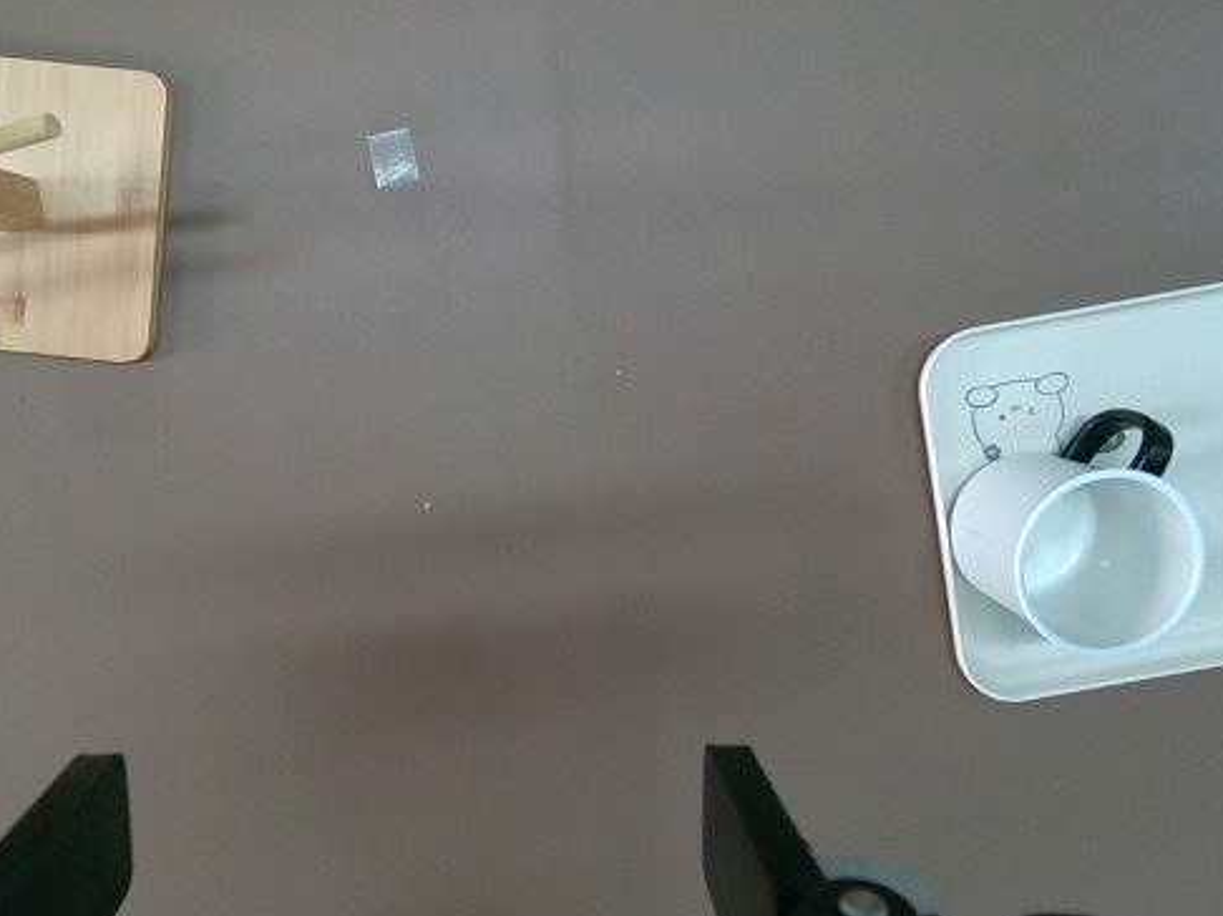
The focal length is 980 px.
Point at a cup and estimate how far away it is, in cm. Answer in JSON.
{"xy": [1088, 549], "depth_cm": 55.3}
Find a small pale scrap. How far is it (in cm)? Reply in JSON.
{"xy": [393, 159], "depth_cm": 54.0}
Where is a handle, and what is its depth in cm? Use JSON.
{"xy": [1093, 436], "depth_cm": 53.2}
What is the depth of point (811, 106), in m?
0.537
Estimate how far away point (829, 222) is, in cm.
54.3
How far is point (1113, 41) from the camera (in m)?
0.534
